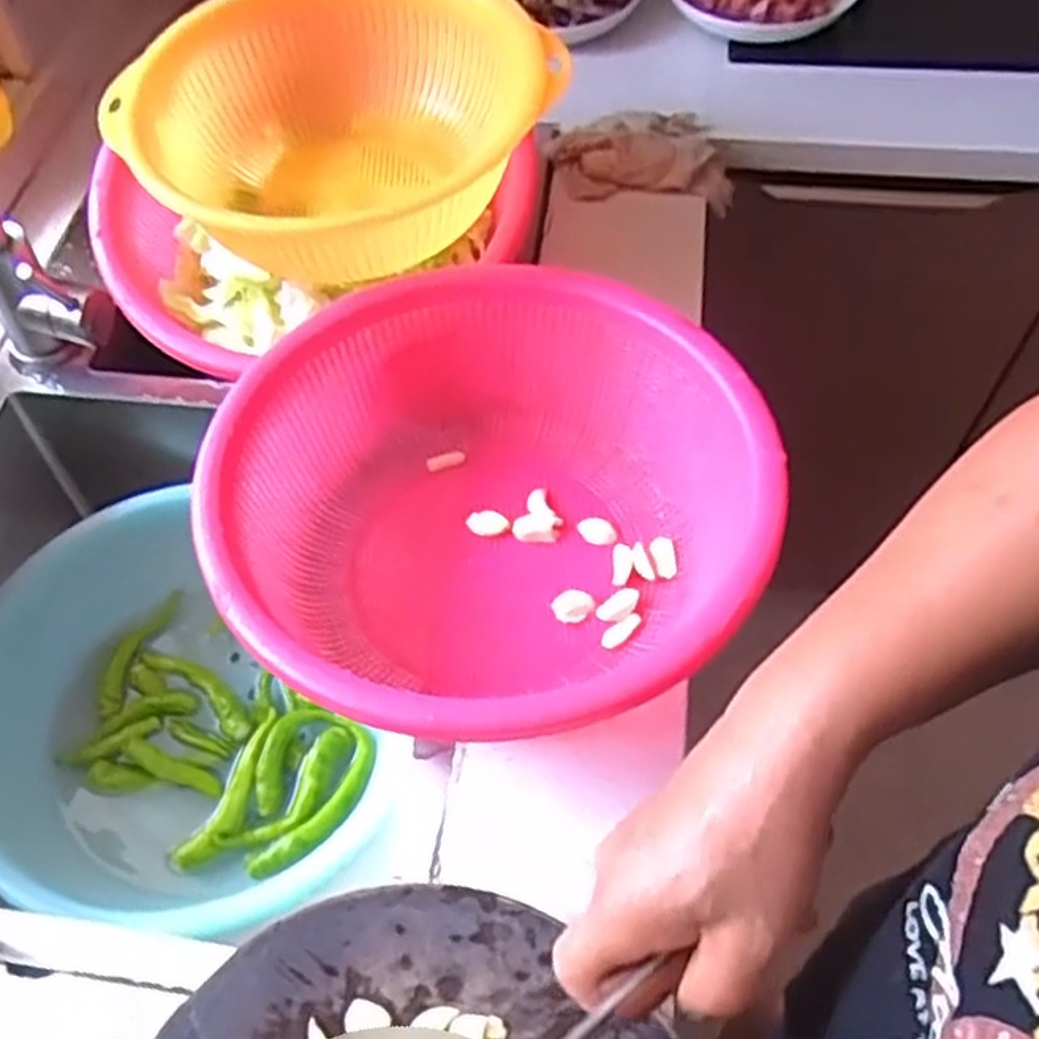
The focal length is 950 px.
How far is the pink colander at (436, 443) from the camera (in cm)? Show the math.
Edges: (191, 503), (787, 503)
Actual size ≈ 34.8 cm
Apparent size = 787 - 191 = 596 px
Distance = focal length · actual size / apparent size = 950 · 34.8 / 596 = 55.5 cm
